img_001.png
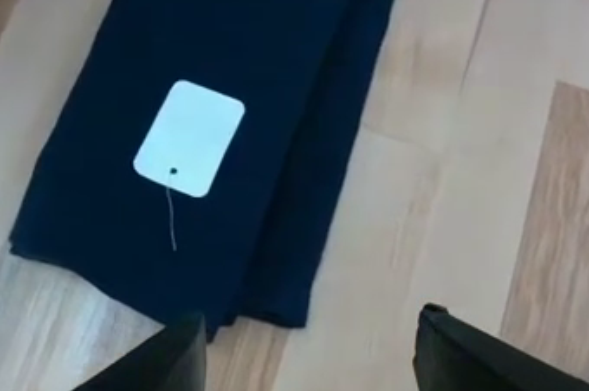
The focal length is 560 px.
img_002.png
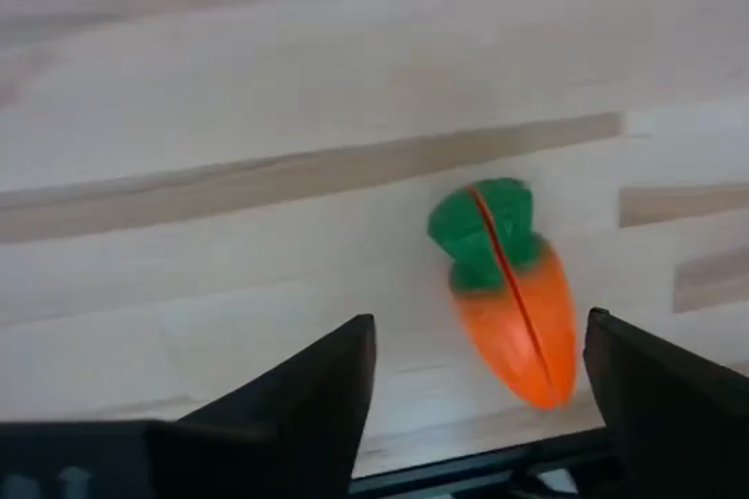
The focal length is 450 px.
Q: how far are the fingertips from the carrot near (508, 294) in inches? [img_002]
1.2 in
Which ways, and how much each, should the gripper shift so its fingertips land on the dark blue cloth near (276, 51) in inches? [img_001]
Left 0.0 in, up 1.9 in and forward 7.0 in
